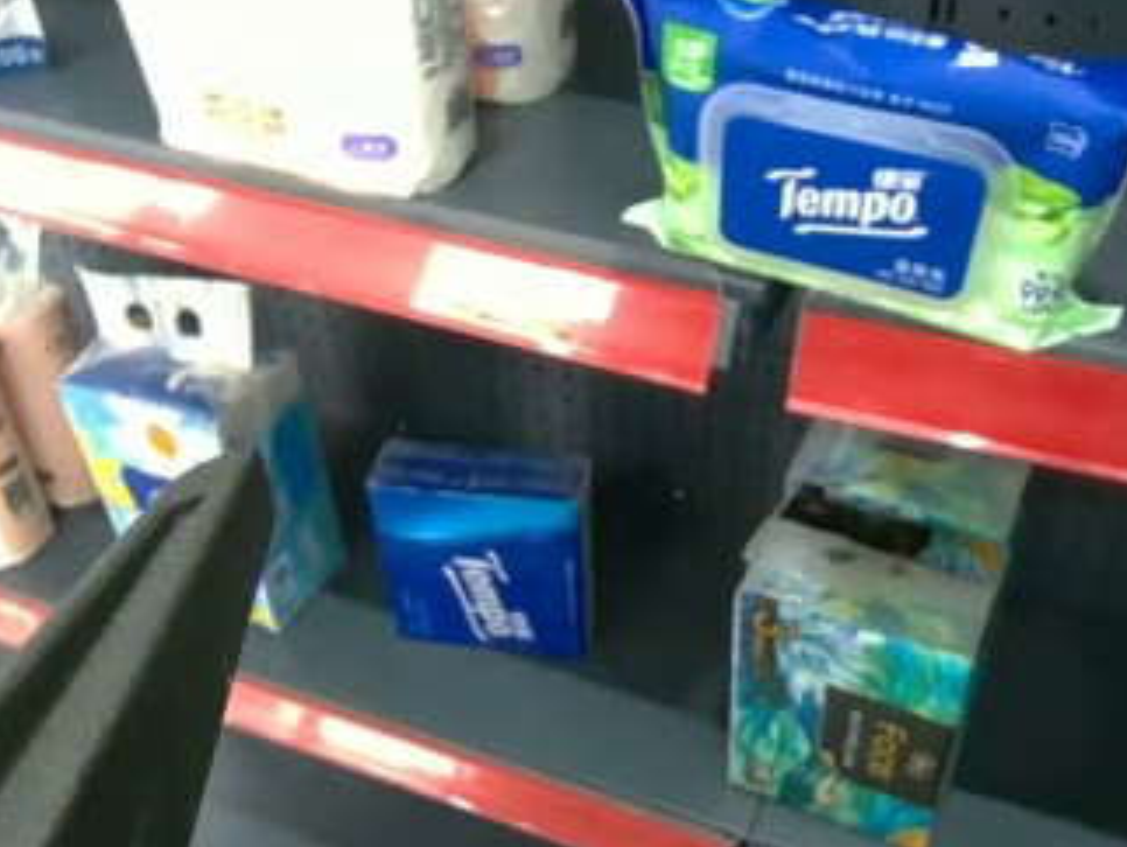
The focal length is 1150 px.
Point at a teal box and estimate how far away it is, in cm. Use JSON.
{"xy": [855, 621], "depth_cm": 61.3}
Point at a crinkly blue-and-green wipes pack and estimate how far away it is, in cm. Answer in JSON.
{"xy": [894, 159], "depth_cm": 39.3}
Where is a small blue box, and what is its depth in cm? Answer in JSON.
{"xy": [481, 509], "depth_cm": 77.7}
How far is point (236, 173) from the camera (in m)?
0.534
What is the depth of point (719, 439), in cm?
93.1
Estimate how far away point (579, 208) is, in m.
0.497
